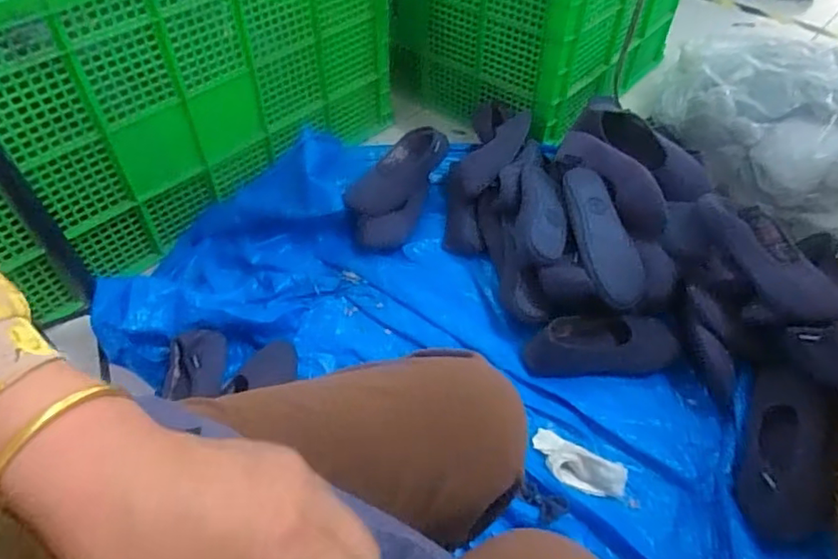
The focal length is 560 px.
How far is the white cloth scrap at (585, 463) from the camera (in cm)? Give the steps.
Opposite edges: (531, 443), (625, 488)
Physical size parallel to the image plane ≈ 14.6 cm
Size in pixels = √((625 - 531)² + (488 - 443)²) = 104 px
Distance = focal length × physical size / size in pixels = 560 × 14.6 / 104 = 78.6 cm
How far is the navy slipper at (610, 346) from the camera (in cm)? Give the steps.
Opposite edges: (523, 348), (680, 346)
Physical size parallel to the image plane ≈ 25.7 cm
Size in pixels = √((680 - 523)² + (348 - 346)²) = 157 px
Distance = focal length × physical size / size in pixels = 560 × 25.7 / 157 = 91.7 cm
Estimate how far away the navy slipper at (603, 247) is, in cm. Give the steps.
Opposite edges: (567, 169), (635, 309)
Physical size parallel to the image plane ≈ 25.9 cm
Size in pixels = √((635 - 567)² + (309 - 169)²) = 156 px
Distance = focal length × physical size / size in pixels = 560 × 25.9 / 156 = 93.0 cm
